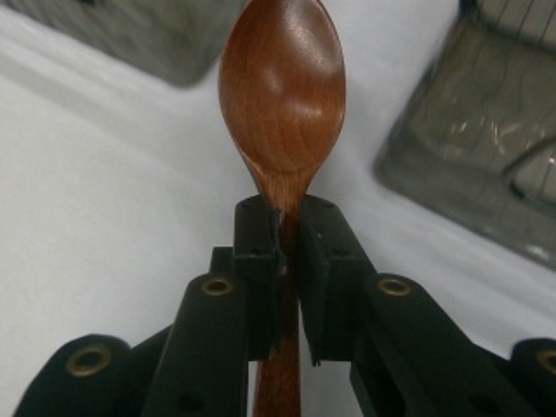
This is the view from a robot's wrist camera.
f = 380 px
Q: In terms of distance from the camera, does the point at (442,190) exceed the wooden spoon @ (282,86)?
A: yes
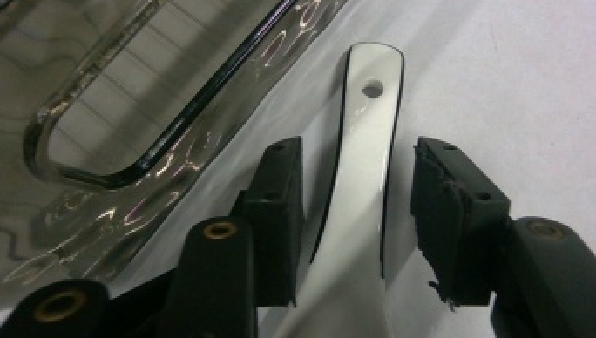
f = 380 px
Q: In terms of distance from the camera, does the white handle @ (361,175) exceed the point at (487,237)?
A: yes
